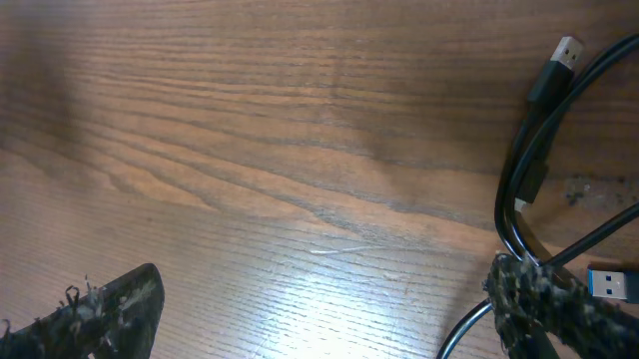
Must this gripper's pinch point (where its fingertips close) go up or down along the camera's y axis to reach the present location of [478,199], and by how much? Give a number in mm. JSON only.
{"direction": "up", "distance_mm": 23}

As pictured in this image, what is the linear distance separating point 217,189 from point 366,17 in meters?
0.152

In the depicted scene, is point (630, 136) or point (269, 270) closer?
point (630, 136)

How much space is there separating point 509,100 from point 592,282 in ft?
0.325

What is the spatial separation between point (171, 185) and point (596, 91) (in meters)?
0.268

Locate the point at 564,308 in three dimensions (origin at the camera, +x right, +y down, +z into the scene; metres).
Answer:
(0.053, 0.028, 0.069)

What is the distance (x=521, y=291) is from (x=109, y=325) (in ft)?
0.319

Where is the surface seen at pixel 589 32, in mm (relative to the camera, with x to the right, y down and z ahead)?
(140, -75, 165)

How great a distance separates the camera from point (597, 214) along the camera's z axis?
6.26 inches

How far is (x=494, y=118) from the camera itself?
176 mm

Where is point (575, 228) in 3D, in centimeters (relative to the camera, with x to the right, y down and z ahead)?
(13.1, 2.6, 16.1)

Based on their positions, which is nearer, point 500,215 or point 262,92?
point 500,215

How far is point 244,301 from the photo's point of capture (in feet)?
0.714

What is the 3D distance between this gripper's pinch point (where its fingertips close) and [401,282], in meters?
0.107

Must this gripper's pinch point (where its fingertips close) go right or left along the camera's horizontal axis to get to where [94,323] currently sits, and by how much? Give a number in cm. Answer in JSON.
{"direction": "left", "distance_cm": 4.6}

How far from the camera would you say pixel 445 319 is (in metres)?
0.178

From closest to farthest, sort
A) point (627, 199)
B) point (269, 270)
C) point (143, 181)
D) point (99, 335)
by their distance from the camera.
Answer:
1. point (99, 335)
2. point (627, 199)
3. point (269, 270)
4. point (143, 181)

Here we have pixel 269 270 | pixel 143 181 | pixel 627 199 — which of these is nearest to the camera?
pixel 627 199

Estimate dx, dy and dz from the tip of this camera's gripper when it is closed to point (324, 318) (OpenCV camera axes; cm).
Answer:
(0.5, 5.2, 10.5)

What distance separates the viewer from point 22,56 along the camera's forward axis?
30.8cm

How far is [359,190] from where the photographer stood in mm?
197

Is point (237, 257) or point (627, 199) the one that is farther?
point (237, 257)

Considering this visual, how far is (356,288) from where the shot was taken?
194 mm

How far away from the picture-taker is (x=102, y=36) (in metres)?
0.276

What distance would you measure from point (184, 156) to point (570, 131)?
0.241m

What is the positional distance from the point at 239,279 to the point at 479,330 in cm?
14.9

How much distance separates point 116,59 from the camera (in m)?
0.269
